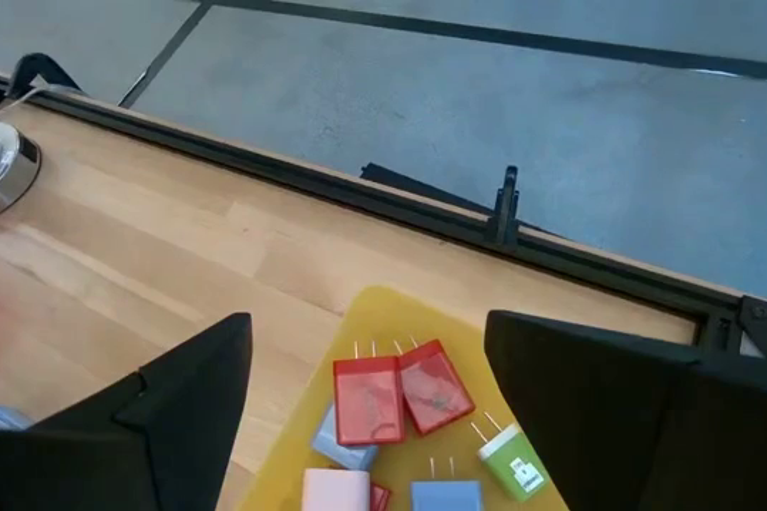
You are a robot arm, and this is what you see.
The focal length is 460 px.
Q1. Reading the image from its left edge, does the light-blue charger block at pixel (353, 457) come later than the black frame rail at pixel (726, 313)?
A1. no

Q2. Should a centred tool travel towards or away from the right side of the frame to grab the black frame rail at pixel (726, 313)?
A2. towards

